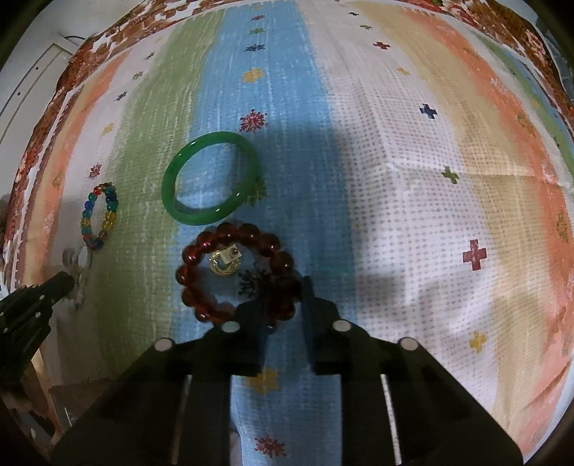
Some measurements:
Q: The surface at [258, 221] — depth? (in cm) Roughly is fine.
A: Approximately 13 cm.
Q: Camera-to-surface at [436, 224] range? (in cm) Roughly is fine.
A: Estimated at 12 cm.
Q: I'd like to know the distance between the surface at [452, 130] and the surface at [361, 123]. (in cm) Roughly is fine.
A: Estimated: 9 cm.
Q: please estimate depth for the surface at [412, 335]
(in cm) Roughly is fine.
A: Estimated at 10 cm.
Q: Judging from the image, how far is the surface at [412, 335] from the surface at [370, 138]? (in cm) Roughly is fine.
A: Somewhere around 13 cm.
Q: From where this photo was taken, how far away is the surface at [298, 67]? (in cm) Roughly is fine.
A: It's 16 cm away.
